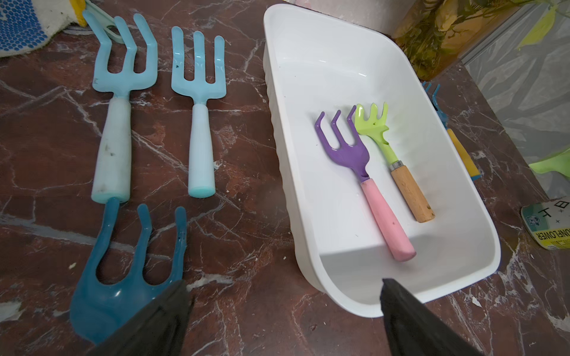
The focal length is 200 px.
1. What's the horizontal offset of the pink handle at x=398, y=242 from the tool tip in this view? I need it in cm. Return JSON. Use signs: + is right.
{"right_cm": 13.9}
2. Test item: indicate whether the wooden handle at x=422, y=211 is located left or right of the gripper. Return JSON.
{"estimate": "right"}
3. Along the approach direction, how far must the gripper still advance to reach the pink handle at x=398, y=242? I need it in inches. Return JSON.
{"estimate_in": 4.7}
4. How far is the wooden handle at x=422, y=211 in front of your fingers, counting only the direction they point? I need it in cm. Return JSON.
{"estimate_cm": 16.4}
